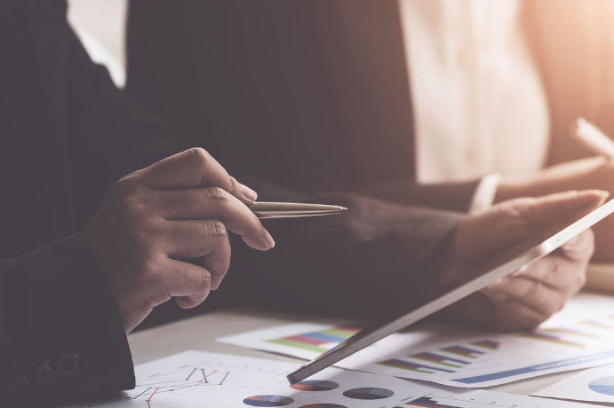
<question>At what distance from the camera does the pen held in hand seen at (292,209) appear? (in centimetres)</question>
<answer>~52.6 centimetres.</answer>
<question>Give an estimate of the distance between the tablet seen at (489,270) and the pen held in hand seen at (292,209). (in centimetres)</question>
<answer>~10.9 centimetres.</answer>
